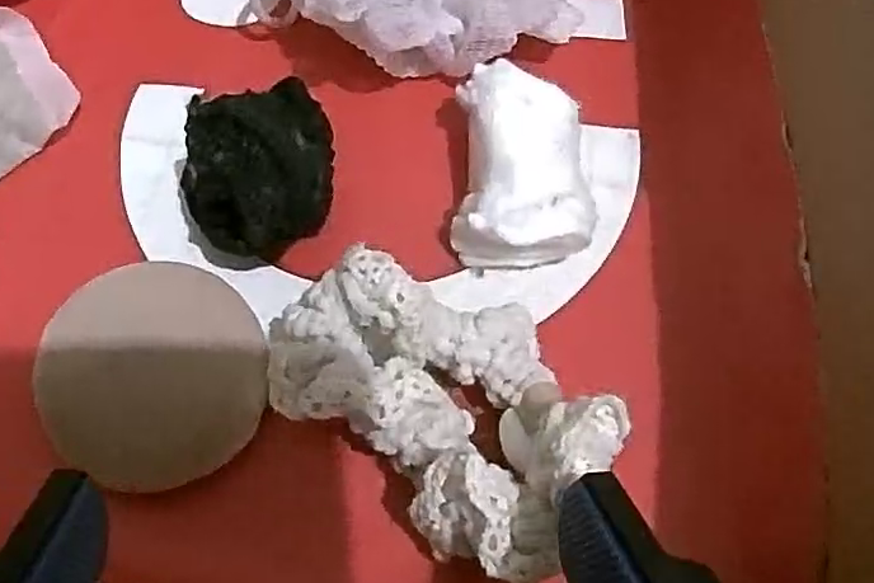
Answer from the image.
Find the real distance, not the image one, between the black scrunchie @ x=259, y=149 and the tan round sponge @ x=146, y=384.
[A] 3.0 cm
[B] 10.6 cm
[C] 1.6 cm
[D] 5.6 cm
D
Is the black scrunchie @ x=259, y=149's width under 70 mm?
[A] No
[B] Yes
B
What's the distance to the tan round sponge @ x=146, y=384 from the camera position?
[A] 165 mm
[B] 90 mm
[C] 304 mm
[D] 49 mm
A
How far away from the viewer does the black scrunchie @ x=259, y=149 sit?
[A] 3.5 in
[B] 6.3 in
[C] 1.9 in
B
